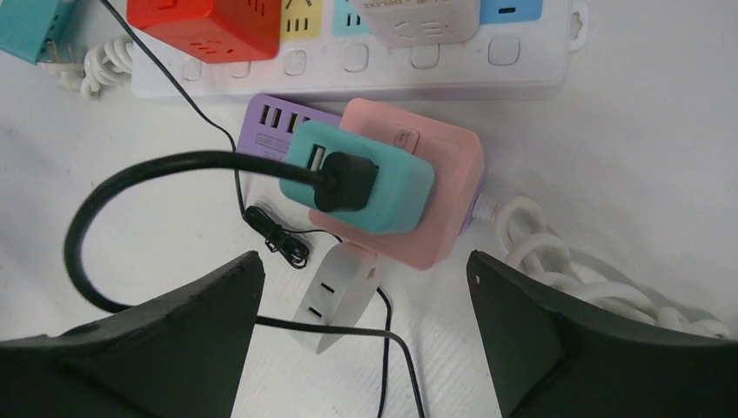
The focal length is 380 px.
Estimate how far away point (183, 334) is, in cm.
8.5
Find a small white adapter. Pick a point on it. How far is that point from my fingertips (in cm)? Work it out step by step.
Where the fingertips would meet: at (366, 257), depth ~ 14.9 cm
Small white adapter: at (405, 22), depth ~ 17.7 cm
Ahead = object depth - fingertip depth = 17.7 - 14.9 = 2.8 cm
Right of the fingertips ~ 1.8 cm
Down from the fingertips ~ -10.8 cm
Straight-line distance = sqrt(ahead**2 + right**2 + down**2) = sqrt(2.8**2 + 1.8**2 + (-10.8)**2) = 11.3 cm
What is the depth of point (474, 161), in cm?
14.4
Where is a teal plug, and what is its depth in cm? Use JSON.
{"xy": [391, 213], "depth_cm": 10.6}
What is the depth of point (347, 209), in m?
0.10
